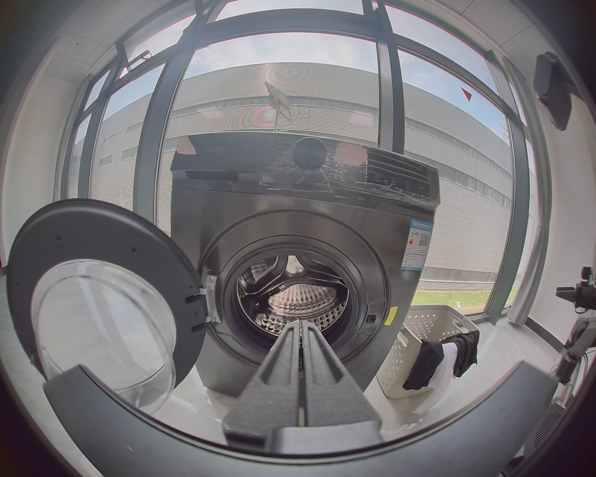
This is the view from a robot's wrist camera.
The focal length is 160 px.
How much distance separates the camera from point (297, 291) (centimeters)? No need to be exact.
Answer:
Roughly 65 cm.
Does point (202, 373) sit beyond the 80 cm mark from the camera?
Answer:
No.
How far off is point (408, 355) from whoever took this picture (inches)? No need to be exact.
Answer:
Somewhere near 16 in.
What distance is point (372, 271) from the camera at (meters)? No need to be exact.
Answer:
Approximately 0.32 m.
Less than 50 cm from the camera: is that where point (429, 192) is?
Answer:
Yes.
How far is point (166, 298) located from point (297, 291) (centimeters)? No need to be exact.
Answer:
Around 49 cm, point to point.
